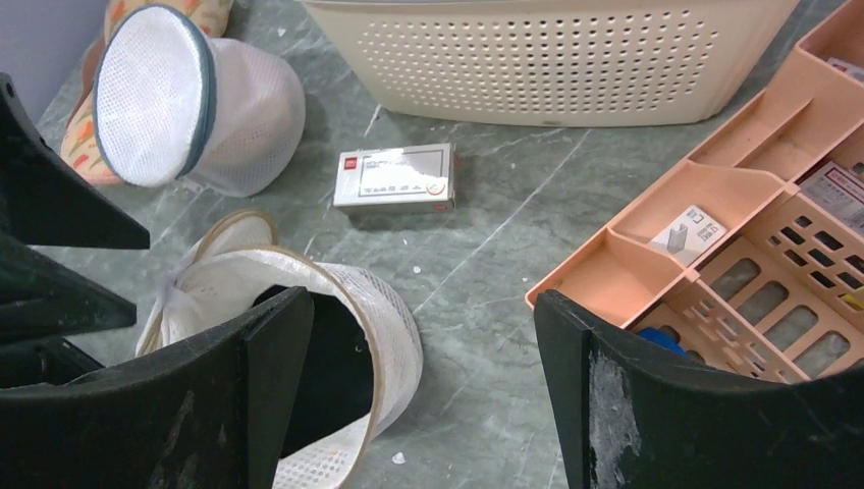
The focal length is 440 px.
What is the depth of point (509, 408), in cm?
35.2
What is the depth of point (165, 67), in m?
0.39
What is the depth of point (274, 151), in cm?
43.9
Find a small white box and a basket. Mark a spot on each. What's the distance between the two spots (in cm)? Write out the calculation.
Small white box: pixel (391, 180), depth ~ 40.1 cm
Basket: pixel (595, 63), depth ~ 30.7 cm
Gap in the image plane ~ 16.7 cm
Depth gap = 40.1 - 30.7 = 9.4 cm
Distance = sqrt(gap in the image plane**2 + depth gap**2) = sqrt(16.7**2 + 9.4**2) = 19.2 cm
